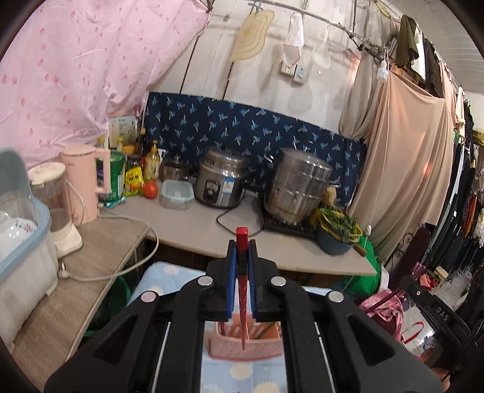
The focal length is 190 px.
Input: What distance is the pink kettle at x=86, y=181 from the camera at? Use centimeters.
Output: Looks like 43.7 centimeters.
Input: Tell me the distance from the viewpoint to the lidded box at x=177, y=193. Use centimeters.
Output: That's 78.8 centimeters.
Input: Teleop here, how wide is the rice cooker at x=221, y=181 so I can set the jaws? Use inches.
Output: The rice cooker at x=221, y=181: about 8.8 inches.
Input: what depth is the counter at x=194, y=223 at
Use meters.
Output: Estimated at 0.737 meters.
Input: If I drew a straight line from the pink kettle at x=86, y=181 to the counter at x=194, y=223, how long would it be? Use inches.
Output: That's roughly 17.8 inches.
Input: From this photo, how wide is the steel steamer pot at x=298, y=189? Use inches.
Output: Around 10.1 inches, I'd say.
